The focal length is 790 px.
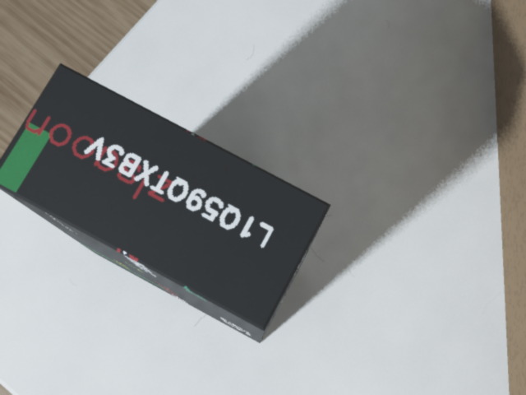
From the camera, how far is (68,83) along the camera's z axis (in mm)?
219

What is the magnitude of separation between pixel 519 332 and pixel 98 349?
185mm

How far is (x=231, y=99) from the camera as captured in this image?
377 mm

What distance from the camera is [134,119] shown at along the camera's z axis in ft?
0.712

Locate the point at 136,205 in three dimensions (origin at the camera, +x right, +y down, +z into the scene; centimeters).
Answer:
(-3.4, 0.2, 21.2)

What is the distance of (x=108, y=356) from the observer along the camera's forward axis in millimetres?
352

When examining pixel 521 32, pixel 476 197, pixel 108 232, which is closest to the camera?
pixel 108 232

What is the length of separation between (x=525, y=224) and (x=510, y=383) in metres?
0.072

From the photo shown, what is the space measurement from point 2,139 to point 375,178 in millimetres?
995

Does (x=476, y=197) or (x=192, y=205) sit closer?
(x=192, y=205)

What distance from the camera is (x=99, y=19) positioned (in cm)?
128.8

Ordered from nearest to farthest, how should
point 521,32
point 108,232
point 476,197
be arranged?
point 108,232 < point 521,32 < point 476,197

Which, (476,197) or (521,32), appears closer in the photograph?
(521,32)

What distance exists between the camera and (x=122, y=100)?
0.716 ft

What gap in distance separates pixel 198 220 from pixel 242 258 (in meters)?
0.016

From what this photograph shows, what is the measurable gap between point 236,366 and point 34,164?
0.169 meters

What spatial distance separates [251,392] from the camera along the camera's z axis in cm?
34.9

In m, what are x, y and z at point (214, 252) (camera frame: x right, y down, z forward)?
(-0.013, 0.015, 0.210)

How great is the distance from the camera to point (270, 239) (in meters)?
0.211

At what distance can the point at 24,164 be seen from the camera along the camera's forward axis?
0.214 meters

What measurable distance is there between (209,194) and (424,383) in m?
0.183

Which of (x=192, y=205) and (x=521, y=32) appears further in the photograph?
(x=521, y=32)

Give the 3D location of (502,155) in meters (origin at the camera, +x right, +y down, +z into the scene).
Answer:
(0.111, -0.020, 0.366)
